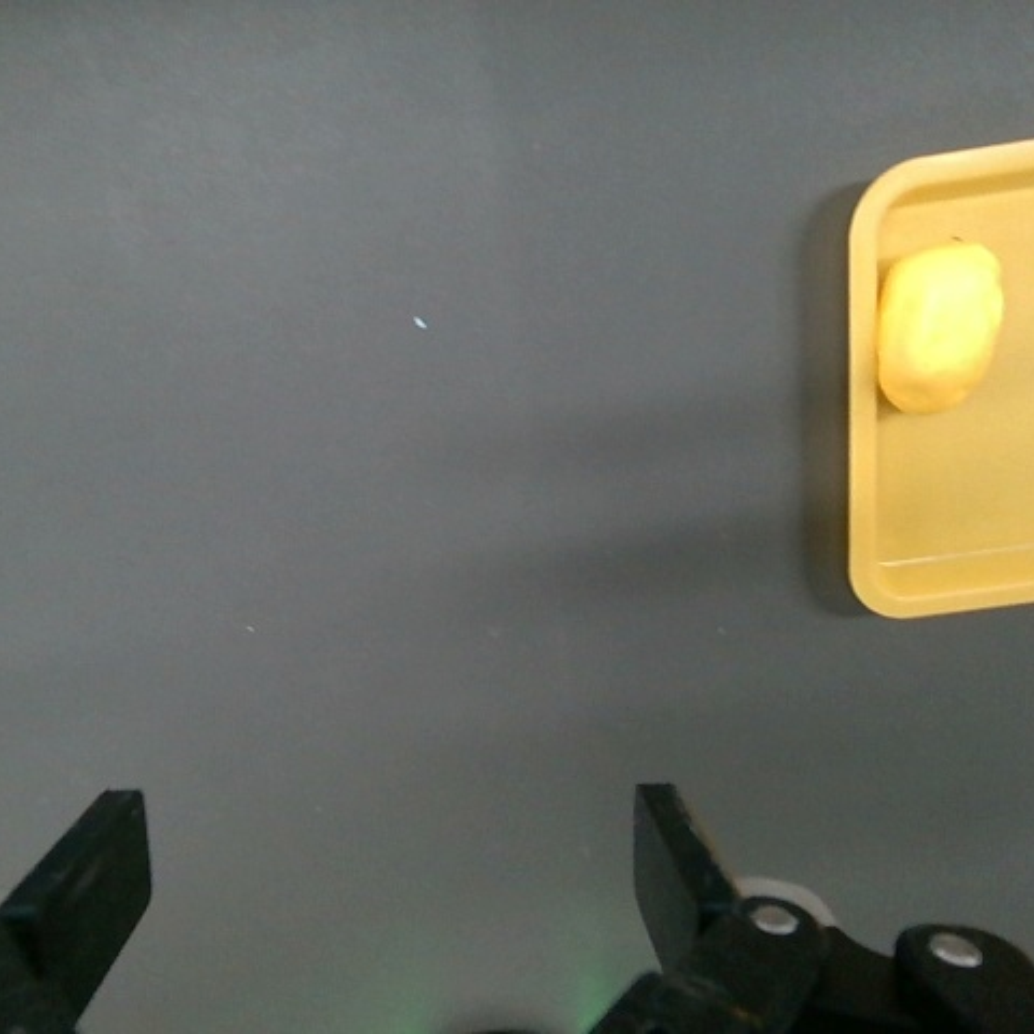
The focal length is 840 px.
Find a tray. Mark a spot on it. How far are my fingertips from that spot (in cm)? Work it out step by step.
Where the fingertips would meet: at (393, 841), depth ≈ 16.4 cm
Tray: at (991, 500), depth ≈ 51.4 cm
Ahead = object depth - fingertip depth = 51.4 - 16.4 = 35.0 cm
Right of the fingertips ≈ 34.9 cm
Down from the fingertips ≈ -7.8 cm
Total distance = √(ahead² + right² + down²) = √(35.0² + 34.9² + (-7.8)²) = 50.0 cm
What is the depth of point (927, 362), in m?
0.446
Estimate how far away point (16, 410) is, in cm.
50.6
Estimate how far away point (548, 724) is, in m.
0.569
